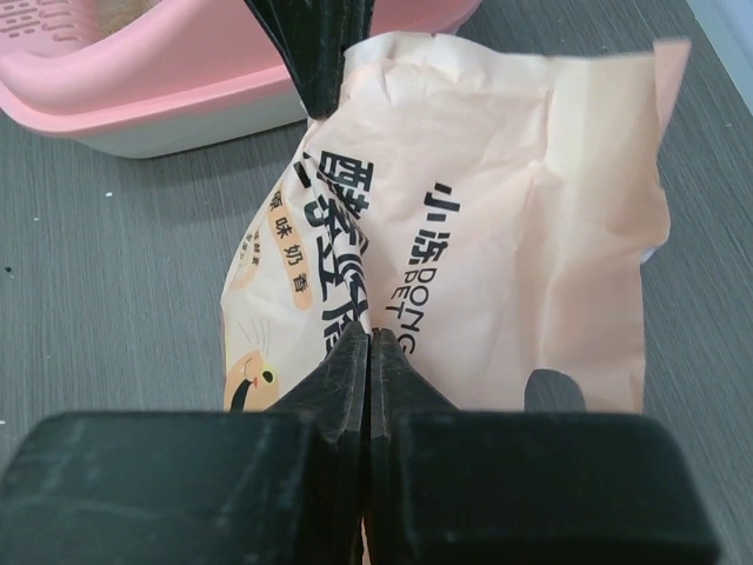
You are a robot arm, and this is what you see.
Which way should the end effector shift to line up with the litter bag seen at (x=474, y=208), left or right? It's right for the litter bag seen at (x=474, y=208).
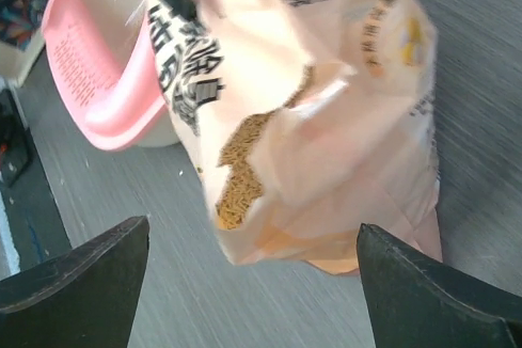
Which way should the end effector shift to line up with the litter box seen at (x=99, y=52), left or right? It's left for the litter box seen at (x=99, y=52).
